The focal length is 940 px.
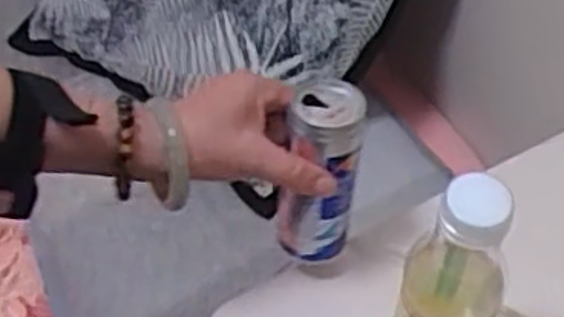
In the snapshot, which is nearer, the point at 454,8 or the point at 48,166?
the point at 48,166

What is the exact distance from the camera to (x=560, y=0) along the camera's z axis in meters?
1.03

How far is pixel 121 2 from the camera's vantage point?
1042mm

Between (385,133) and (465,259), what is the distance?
1.612ft

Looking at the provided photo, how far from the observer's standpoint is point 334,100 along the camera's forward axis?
0.63 meters

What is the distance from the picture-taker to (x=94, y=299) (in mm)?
1015

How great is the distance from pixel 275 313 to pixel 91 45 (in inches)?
20.17

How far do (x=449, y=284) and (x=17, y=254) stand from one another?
0.64m

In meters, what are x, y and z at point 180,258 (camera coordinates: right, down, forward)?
(-0.100, 0.098, 0.936)

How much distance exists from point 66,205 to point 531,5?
558 millimetres

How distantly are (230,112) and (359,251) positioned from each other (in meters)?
0.18

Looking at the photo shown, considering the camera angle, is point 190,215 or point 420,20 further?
point 420,20

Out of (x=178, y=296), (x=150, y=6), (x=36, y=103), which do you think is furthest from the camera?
(x=150, y=6)

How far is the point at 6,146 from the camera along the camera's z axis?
0.55 m

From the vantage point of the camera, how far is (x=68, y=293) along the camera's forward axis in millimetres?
1035

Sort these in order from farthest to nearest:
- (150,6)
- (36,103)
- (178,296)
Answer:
(150,6), (178,296), (36,103)

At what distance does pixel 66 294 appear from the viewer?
103.7cm

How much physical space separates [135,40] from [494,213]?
1.973 ft

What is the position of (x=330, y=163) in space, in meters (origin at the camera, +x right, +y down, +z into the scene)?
(0.032, 0.003, 0.627)

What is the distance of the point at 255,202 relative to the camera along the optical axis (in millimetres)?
986

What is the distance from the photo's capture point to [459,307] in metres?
0.59

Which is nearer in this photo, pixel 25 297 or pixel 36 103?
pixel 36 103

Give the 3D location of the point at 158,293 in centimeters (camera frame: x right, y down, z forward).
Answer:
(-12.2, 13.3, 93.6)
